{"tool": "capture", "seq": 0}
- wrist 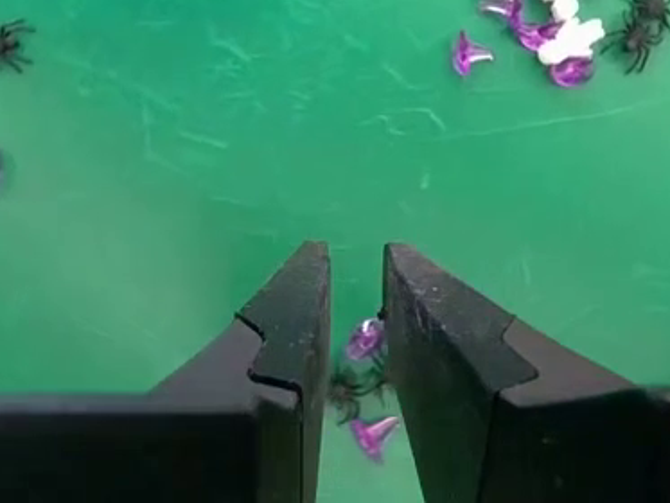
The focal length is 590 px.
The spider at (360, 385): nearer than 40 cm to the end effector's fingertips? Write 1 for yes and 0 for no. 1
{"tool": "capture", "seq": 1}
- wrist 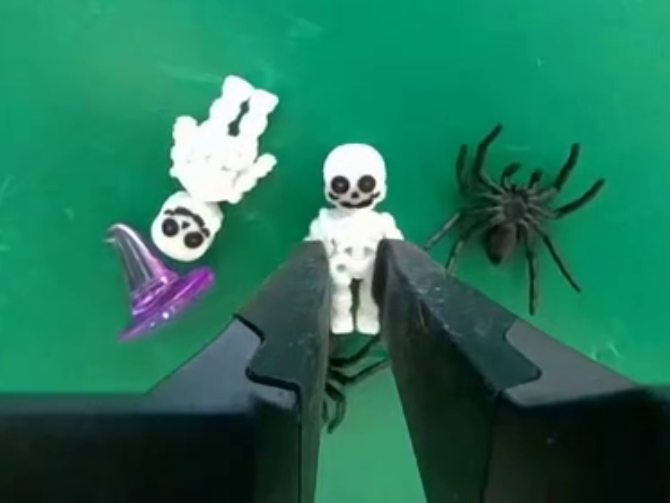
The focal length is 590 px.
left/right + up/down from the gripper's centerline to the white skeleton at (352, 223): 0.3 cm left, 1.0 cm up
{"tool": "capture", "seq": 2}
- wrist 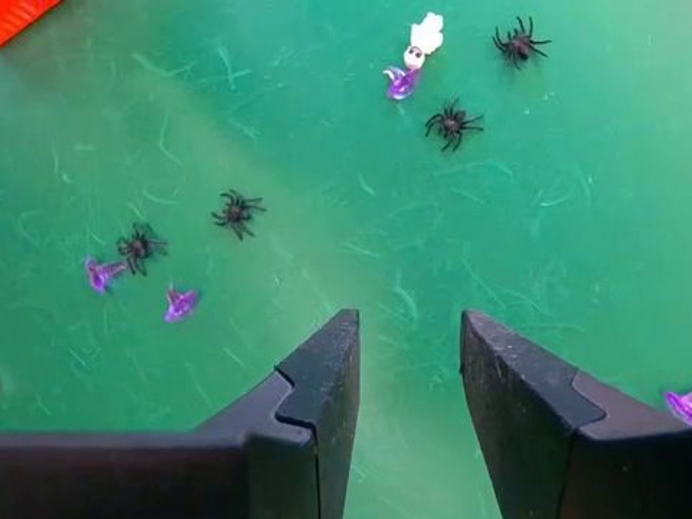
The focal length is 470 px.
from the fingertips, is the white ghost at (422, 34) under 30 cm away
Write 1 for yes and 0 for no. 1
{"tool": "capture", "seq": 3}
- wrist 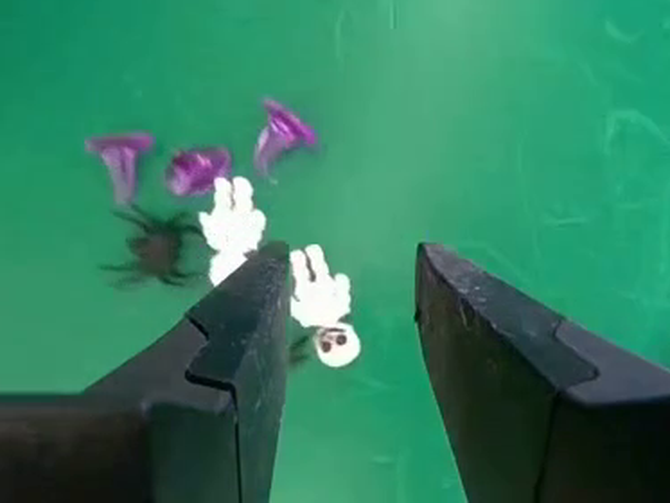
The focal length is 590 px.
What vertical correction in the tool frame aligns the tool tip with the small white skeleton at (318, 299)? 4.1 cm down
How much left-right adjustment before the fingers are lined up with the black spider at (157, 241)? 6.0 cm left
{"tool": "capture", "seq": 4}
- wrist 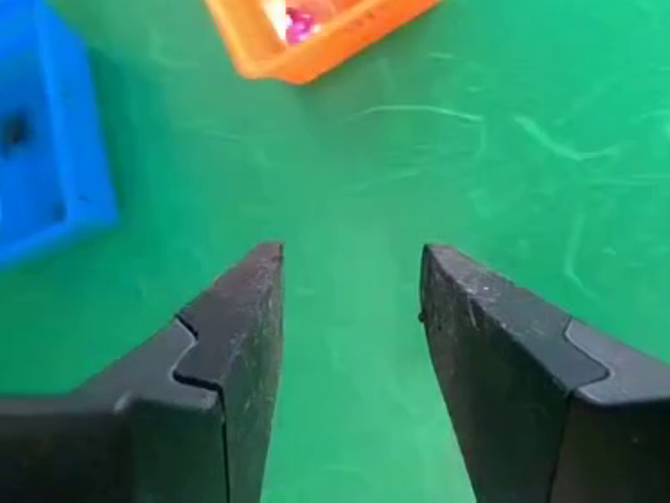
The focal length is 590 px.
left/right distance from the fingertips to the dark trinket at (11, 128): 21.0 cm left
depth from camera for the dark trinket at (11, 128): 38.6 cm
